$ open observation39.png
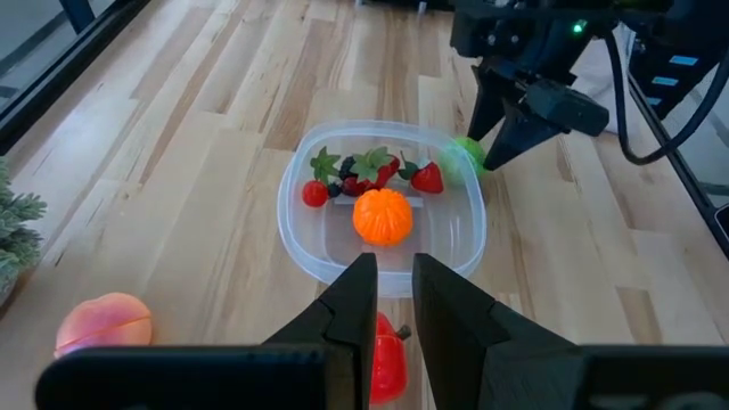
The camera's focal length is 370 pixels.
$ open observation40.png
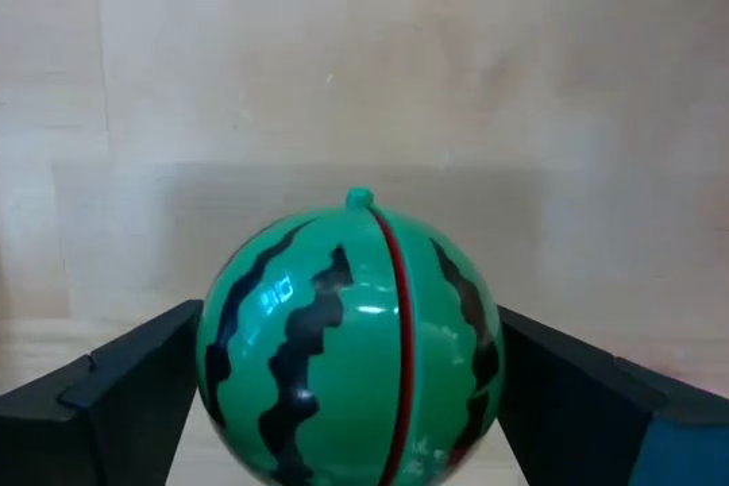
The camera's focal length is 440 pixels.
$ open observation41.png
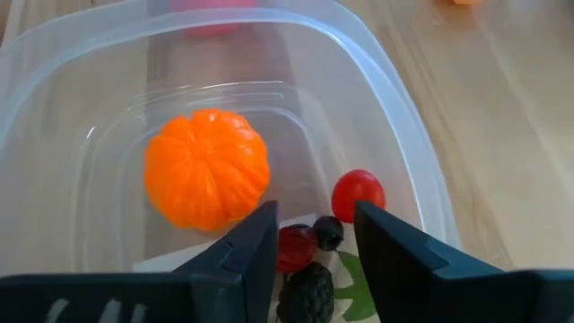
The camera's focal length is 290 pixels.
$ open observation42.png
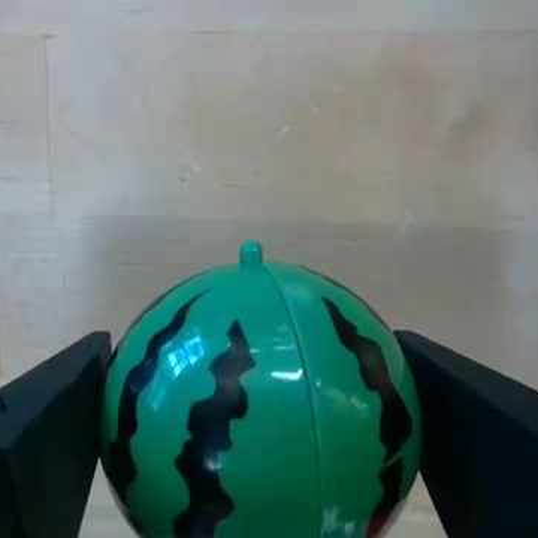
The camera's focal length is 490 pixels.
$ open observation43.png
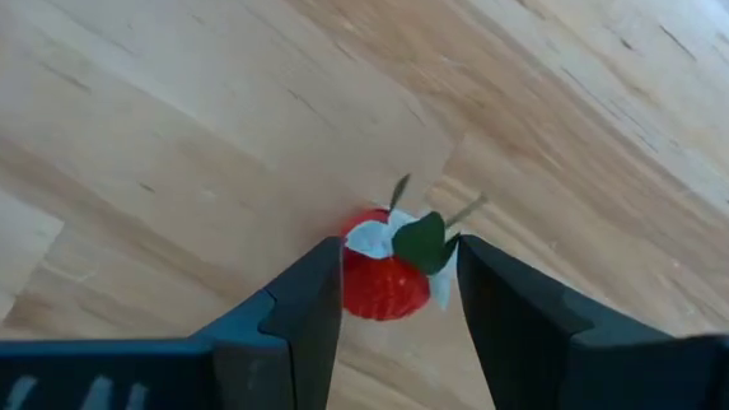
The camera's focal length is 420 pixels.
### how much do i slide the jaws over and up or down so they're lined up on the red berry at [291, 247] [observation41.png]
left 0.011 m and down 0.022 m

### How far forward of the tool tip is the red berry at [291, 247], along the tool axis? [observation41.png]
0.009 m

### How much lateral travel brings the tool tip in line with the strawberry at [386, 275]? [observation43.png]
left 0.005 m

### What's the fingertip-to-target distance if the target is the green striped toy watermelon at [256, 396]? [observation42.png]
0.040 m

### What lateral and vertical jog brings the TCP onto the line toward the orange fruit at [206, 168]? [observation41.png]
left 0.044 m and up 0.014 m

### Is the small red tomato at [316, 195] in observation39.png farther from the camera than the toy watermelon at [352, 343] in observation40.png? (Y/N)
Y

